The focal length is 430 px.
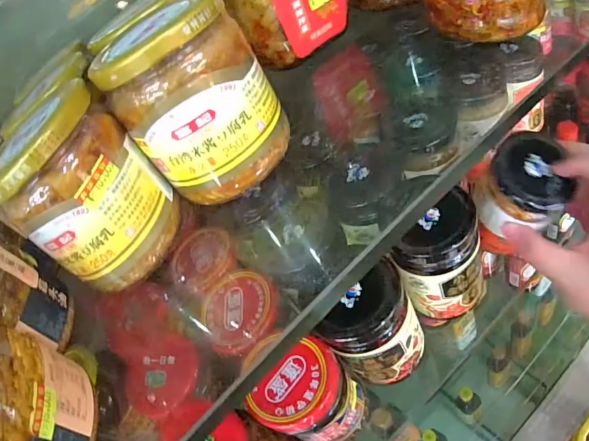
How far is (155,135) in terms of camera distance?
0.177 meters

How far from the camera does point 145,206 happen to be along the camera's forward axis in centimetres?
19.0

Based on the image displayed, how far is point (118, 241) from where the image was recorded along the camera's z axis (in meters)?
0.182

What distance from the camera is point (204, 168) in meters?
0.192

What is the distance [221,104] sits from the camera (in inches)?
6.89

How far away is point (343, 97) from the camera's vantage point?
298 mm

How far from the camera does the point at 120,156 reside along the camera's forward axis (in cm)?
17.7

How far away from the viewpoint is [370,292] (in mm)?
258

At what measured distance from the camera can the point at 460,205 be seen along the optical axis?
10.65 inches
